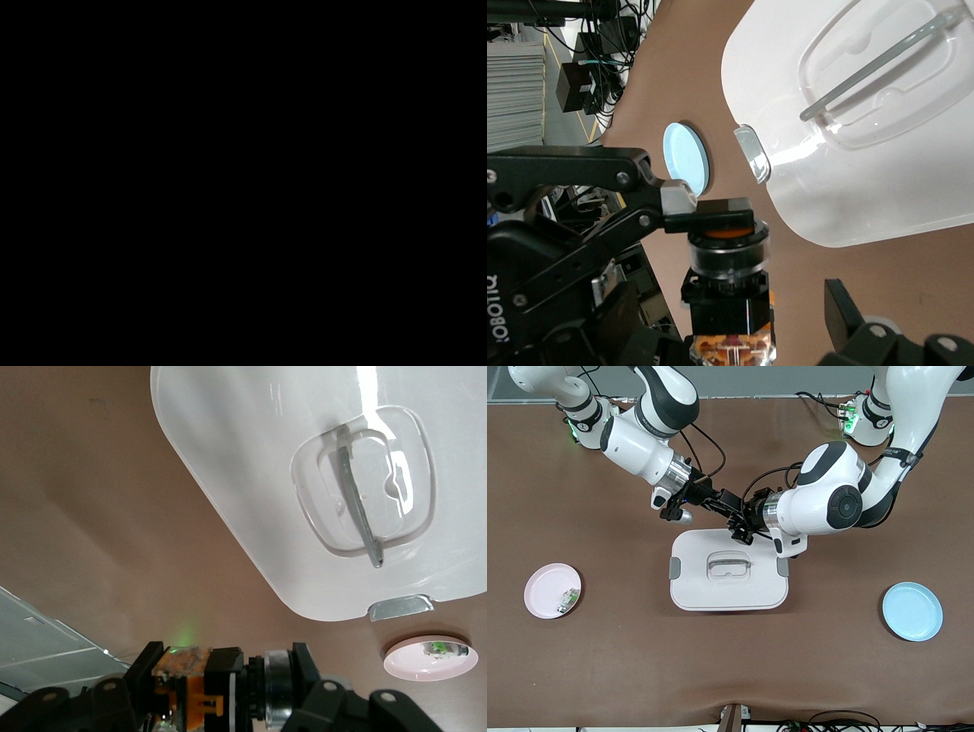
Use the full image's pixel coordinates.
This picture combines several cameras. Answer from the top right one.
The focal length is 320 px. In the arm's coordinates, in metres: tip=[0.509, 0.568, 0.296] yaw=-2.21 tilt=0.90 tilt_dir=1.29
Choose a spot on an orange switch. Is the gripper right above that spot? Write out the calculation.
Orange switch: pixel (729, 255)
Where the gripper would land: (876, 196)
Offset right in the image: about -0.016 m
Offset up in the image: about 0.004 m
Image right, in the arm's axes = (cos(yaw), sin(yaw)) = (cos(-2.21), sin(-2.21)) = (-0.597, -0.803)
Image up, in the arm's axes = (-sin(yaw), cos(yaw)) = (0.803, -0.597)
Move = offset right * image right + offset up * image up = -0.016 * (-0.597, -0.803) + 0.004 * (0.803, -0.597) = (0.013, 0.010) m
New position = tip + move = (0.509, 0.568) + (0.013, 0.010) = (0.522, 0.578) m
Length of the move = sqrt(0.013^2 + 0.010^2) = 0.016 m
Lined up (within 0.02 m)? 0.016 < 0.02, so yes
